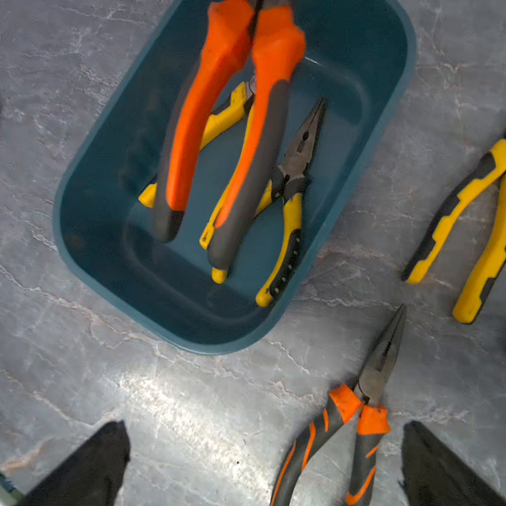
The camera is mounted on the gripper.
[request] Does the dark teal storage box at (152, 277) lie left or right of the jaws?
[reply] left
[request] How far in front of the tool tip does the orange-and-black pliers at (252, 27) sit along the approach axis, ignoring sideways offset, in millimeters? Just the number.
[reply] 97
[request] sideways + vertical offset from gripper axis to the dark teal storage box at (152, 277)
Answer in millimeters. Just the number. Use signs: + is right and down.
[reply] -88, 29
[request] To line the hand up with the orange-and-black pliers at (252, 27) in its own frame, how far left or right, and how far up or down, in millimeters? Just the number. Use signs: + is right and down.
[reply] -4, -114
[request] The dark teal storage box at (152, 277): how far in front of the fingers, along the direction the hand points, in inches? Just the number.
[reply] 6.0
